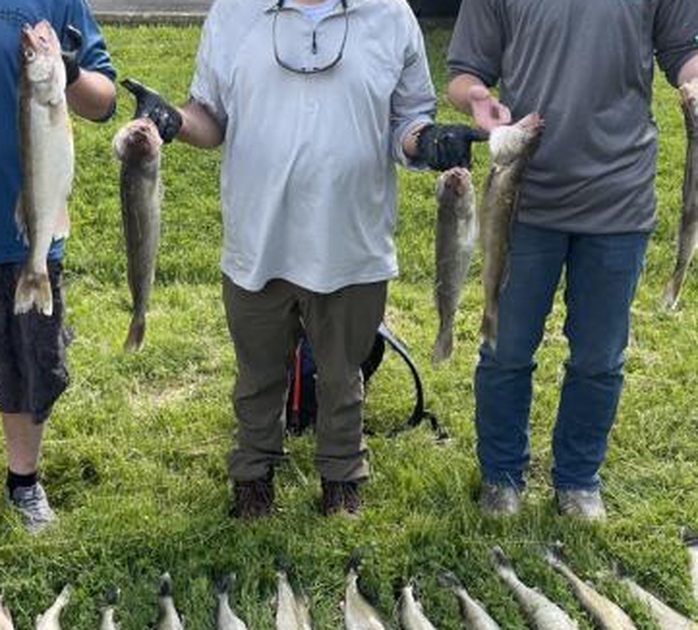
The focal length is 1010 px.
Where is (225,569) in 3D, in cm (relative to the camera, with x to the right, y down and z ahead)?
(-48, 99, 392)

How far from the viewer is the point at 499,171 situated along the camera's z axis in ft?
10.8

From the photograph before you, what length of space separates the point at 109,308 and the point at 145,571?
2.44 metres

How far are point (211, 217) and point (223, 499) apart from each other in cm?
303

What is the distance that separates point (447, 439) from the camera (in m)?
4.77

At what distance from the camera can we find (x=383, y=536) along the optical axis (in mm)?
4071

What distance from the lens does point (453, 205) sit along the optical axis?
11.0 ft

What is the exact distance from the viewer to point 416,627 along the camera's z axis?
11.9 feet

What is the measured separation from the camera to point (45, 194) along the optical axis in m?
2.98

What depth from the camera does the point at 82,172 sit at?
7.25 metres

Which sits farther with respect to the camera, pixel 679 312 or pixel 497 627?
pixel 679 312

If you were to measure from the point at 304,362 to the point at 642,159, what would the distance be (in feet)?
5.95

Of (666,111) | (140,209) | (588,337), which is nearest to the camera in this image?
(140,209)

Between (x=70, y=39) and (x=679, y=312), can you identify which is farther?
(x=679, y=312)

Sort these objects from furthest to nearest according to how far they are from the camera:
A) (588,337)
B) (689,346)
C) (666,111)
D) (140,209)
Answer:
(666,111) > (689,346) > (588,337) > (140,209)

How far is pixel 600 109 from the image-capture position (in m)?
3.51

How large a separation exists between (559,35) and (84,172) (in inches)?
183

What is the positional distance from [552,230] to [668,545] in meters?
1.38

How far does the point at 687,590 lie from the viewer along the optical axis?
153 inches

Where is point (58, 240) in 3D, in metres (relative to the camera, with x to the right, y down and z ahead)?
(-1.00, -0.26, 3.43)

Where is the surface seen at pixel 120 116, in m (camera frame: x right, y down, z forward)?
(-1.83, -1.59, 7.95)

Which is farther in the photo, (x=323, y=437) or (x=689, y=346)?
(x=689, y=346)

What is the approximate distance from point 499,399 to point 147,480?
156 cm
